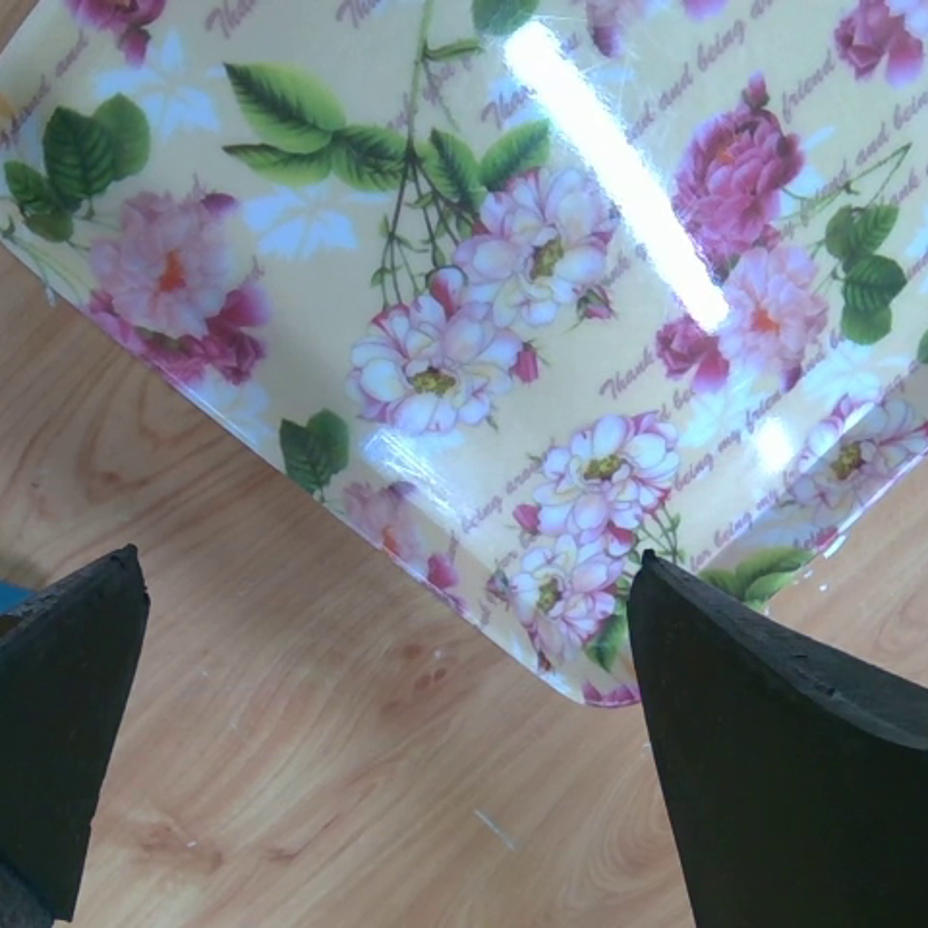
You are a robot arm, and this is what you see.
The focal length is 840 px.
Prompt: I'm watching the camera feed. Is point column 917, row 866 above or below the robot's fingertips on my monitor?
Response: Point column 917, row 866 appears below the robot's fingertips in the image.

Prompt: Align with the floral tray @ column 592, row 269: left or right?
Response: In the photo, the floral tray is found to the right of the gripper.

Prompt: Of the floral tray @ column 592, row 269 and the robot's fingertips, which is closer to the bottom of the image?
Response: The robot's fingertips are closer to the bottom edge than the floral tray @ column 592, row 269.

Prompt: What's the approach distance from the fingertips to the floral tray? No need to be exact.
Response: Along the tool axis, the floral tray sits beyond the tool tip by 8 centimetres.

